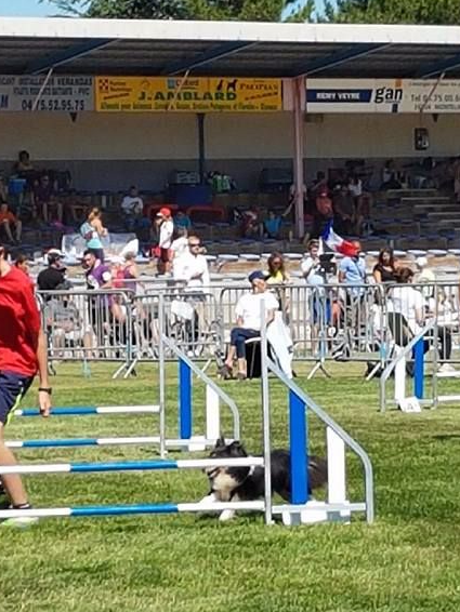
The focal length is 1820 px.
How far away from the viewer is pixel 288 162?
4113 centimetres

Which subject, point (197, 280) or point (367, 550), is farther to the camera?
point (197, 280)

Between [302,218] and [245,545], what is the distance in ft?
93.7

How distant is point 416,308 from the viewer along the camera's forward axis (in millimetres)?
22436

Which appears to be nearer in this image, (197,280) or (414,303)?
(414,303)

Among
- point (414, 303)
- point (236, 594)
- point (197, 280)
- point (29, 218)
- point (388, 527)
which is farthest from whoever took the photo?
point (29, 218)

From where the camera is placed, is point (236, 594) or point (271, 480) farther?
point (271, 480)

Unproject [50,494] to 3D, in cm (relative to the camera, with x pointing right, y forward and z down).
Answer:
(-109, 1106, 115)

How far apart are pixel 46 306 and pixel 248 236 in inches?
505

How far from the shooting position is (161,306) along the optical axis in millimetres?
18779

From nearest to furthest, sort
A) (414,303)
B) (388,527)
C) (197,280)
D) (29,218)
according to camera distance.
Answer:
(388,527) → (414,303) → (197,280) → (29,218)

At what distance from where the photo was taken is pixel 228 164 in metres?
40.7

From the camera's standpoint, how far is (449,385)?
2065 centimetres

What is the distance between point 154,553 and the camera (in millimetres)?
8772

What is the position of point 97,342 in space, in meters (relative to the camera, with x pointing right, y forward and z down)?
(-1.76, 24.25, 0.48)

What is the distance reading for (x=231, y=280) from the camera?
93.0 ft

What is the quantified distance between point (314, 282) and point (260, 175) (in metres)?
15.6

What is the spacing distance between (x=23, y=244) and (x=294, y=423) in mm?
25025

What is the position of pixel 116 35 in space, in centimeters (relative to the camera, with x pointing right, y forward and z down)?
(-212, 3387, -505)

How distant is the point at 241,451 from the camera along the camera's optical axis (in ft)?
32.4

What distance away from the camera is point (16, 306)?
392 inches

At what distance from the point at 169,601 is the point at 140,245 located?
90.2 feet

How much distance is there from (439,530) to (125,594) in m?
2.05
